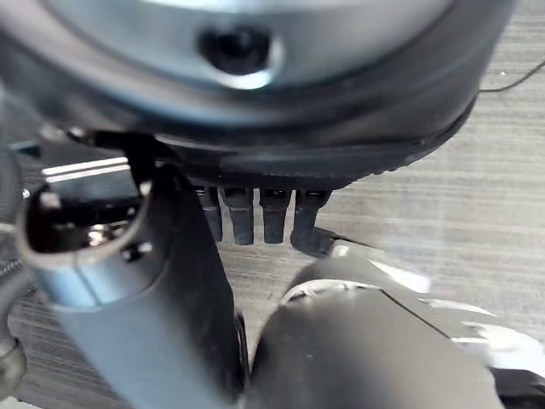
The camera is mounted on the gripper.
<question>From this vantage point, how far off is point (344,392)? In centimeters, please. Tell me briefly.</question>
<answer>Roughly 7.0 cm from the viewpoint.</answer>
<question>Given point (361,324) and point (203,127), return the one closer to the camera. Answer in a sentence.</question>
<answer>I'd say point (203,127).</answer>
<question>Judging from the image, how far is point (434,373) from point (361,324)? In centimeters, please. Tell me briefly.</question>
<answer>roughly 2.5 cm</answer>
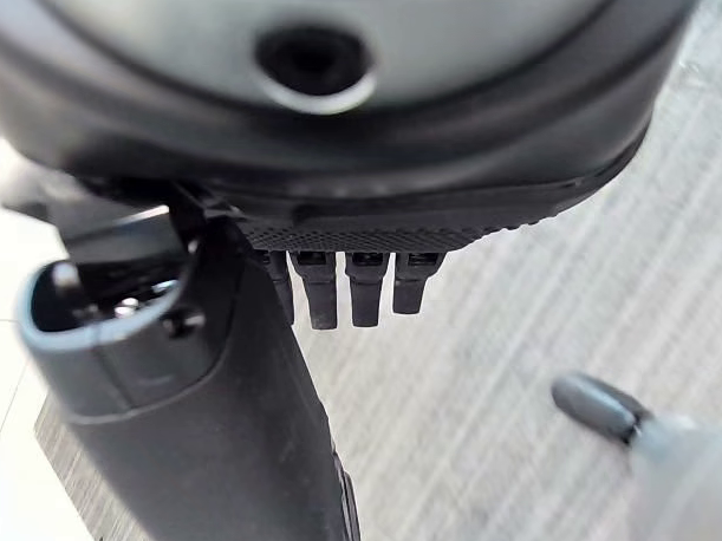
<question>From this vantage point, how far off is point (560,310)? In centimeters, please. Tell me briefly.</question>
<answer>Roughly 56.9 cm from the viewpoint.</answer>
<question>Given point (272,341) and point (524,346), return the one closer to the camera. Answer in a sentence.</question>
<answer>I'd say point (272,341).</answer>
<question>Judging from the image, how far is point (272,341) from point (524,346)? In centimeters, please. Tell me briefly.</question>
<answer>roughly 60.3 cm</answer>
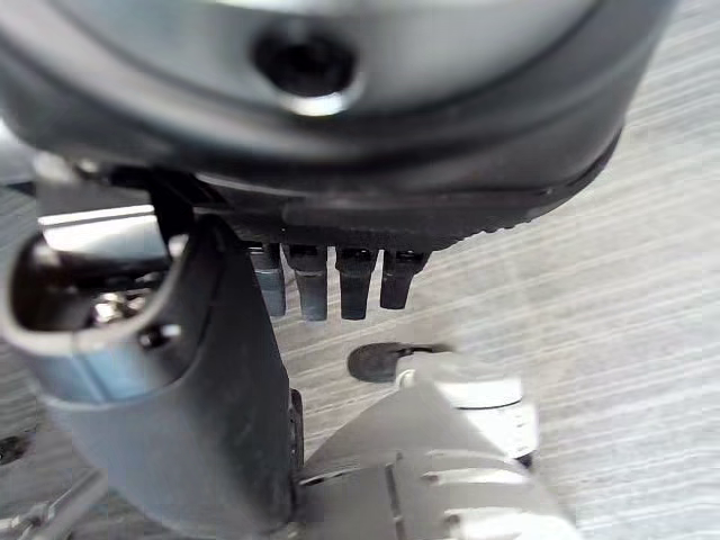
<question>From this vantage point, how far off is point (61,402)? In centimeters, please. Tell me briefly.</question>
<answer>Roughly 4.6 cm from the viewpoint.</answer>
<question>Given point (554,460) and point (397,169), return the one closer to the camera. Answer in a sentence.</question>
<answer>I'd say point (397,169).</answer>
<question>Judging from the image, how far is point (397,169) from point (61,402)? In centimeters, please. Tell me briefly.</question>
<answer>roughly 6.1 cm</answer>
